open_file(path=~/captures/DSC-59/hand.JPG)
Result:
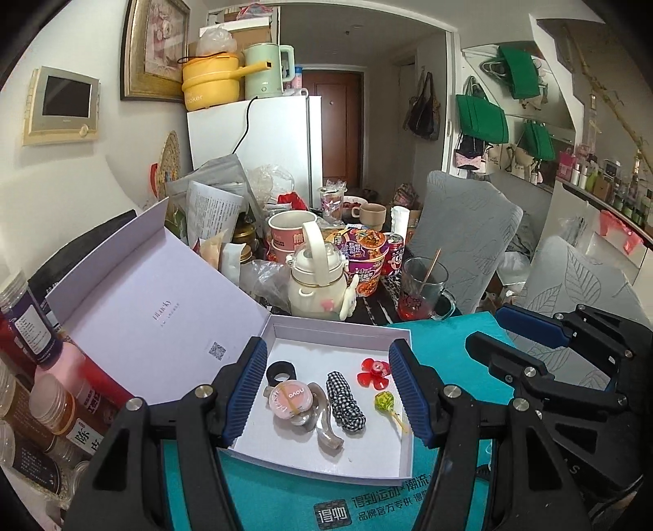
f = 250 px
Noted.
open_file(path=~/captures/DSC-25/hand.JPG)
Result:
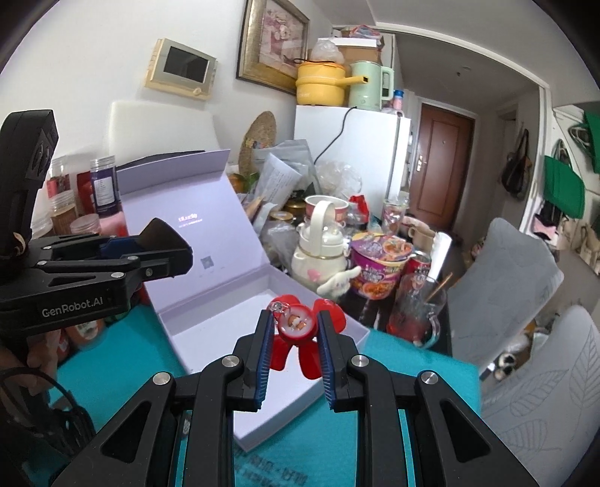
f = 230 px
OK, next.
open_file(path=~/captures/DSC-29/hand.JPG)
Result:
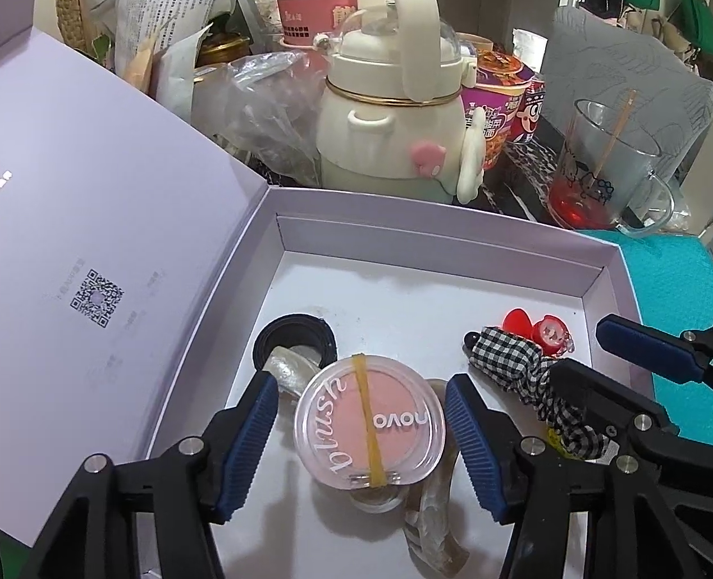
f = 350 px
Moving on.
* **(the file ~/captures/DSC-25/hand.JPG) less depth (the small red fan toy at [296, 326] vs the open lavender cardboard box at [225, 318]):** small red fan toy
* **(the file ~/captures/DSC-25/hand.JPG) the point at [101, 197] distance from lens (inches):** 12.2
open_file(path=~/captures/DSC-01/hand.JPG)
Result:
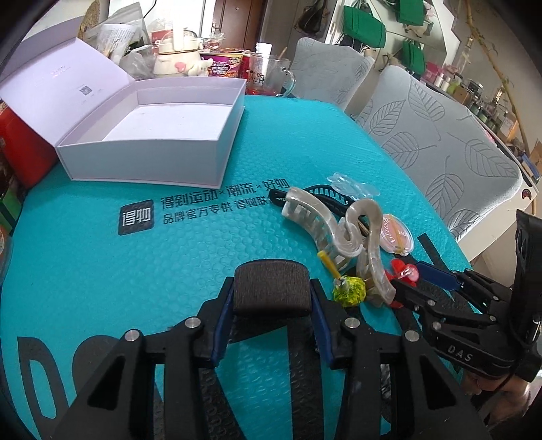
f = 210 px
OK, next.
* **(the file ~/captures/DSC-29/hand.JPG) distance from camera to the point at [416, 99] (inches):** 6.0
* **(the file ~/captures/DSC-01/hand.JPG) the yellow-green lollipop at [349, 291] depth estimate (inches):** 5.6
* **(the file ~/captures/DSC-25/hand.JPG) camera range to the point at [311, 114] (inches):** 34.1
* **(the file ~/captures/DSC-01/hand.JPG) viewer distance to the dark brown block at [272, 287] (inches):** 3.7
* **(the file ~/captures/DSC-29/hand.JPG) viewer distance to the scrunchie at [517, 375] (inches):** 6.1
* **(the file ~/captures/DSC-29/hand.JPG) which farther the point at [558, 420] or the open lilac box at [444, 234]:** open lilac box at [444, 234]
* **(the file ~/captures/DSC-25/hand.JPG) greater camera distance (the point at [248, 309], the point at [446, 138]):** point at [446, 138]
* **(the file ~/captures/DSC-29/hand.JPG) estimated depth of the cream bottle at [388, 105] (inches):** 6.2
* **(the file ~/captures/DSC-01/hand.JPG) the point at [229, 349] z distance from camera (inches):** 4.8
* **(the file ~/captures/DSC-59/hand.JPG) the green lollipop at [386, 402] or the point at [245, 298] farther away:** point at [245, 298]
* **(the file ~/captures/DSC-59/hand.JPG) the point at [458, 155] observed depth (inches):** 58.4
